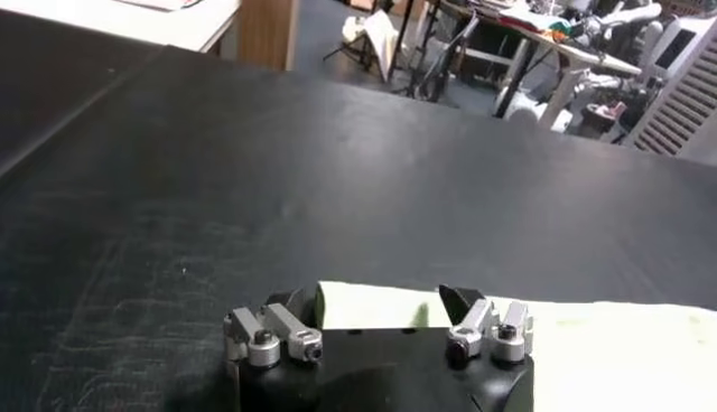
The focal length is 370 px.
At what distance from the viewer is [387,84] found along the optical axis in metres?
3.055

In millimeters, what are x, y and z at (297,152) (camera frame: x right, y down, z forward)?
(-59, -52, 351)

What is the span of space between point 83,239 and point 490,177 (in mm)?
374

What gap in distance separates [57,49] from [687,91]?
1703mm

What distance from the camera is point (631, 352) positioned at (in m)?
0.246

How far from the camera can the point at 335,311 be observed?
0.756ft

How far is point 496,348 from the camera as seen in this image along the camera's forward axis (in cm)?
15.6

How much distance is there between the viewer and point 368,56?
3.258 meters

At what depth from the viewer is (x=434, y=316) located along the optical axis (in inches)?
9.18

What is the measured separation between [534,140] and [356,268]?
414mm

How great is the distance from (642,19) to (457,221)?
267.1 centimetres

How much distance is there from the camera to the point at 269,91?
0.445m

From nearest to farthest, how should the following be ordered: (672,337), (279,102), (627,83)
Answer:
(672,337) → (279,102) → (627,83)

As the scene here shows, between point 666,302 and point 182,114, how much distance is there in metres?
0.471

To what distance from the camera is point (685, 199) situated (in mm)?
508

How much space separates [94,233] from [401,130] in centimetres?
33.1

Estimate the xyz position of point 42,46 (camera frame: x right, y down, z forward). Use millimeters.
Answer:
(-339, -172, 391)

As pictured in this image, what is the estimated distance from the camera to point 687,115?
4.001 feet

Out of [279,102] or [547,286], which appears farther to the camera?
[279,102]

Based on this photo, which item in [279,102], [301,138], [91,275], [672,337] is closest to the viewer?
[91,275]

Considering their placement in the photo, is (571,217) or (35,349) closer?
(35,349)

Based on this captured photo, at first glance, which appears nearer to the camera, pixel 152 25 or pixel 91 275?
pixel 91 275

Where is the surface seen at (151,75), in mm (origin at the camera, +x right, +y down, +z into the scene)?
(-228, -144, 402)
